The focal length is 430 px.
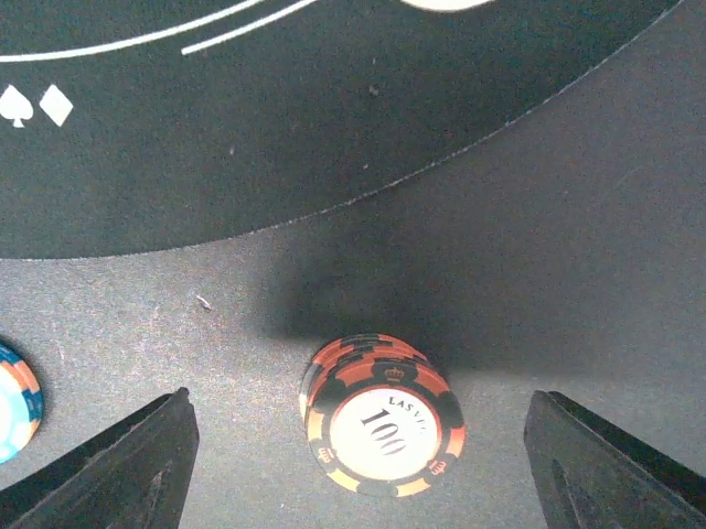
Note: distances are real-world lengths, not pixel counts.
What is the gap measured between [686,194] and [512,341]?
0.187 ft

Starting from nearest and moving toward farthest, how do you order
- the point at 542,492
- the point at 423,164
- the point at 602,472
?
the point at 602,472 → the point at 542,492 → the point at 423,164

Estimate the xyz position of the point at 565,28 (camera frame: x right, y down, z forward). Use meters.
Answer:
(0.050, -0.055, 0.098)

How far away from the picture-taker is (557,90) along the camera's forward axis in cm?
10.2

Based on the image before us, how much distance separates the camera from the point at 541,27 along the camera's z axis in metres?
0.098

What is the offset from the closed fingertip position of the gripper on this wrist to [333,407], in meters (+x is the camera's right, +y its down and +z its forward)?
(-0.006, 0.001, 0.009)

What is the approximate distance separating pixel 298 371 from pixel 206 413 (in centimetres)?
3.2

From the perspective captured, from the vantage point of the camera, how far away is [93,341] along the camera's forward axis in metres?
0.125

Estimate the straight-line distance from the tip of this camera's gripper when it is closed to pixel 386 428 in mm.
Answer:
13

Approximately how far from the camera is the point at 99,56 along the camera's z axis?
0.104 metres

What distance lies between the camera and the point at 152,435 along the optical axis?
7.7 centimetres

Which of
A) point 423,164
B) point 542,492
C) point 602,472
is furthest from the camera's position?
point 423,164

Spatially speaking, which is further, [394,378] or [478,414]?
[478,414]

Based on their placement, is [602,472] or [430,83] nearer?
[602,472]

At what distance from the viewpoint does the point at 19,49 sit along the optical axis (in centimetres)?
10.4

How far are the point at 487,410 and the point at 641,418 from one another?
0.146 ft

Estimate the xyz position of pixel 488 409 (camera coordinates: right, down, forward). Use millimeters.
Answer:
(41, 42, 125)

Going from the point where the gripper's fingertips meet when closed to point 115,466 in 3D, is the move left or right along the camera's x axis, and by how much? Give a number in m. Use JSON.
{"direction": "left", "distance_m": 0.039}

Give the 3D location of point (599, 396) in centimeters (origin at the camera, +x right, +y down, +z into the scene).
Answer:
(7.2, 3.7, 12.2)

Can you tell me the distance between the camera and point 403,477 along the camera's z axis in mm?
108

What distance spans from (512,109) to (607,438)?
0.074 m

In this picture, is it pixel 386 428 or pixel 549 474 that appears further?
pixel 386 428

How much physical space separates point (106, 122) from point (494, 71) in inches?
3.79

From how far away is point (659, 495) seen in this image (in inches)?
2.15

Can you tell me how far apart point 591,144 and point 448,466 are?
0.088 meters

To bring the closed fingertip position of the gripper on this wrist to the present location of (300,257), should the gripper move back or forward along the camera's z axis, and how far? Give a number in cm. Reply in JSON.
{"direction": "forward", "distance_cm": 2.1}

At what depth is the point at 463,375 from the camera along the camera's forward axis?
0.402 feet
